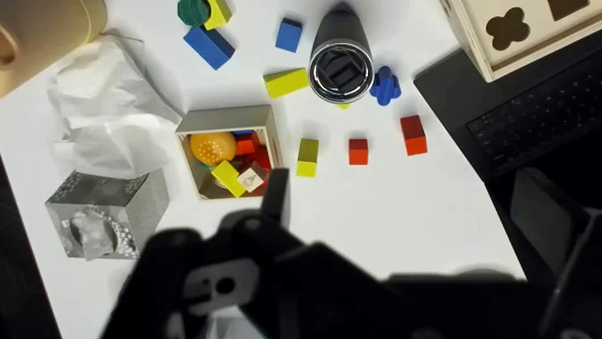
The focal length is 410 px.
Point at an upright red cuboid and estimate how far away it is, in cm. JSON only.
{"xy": [414, 136], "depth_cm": 60.1}
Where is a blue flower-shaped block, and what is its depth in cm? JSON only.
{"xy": [384, 86], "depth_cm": 55.7}
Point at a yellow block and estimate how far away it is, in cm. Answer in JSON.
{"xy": [307, 159], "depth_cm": 62.3}
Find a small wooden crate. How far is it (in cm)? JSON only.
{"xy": [225, 118], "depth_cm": 60.4}
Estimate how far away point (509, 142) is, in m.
0.641
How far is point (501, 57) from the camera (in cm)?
43.5
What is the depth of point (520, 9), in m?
0.410
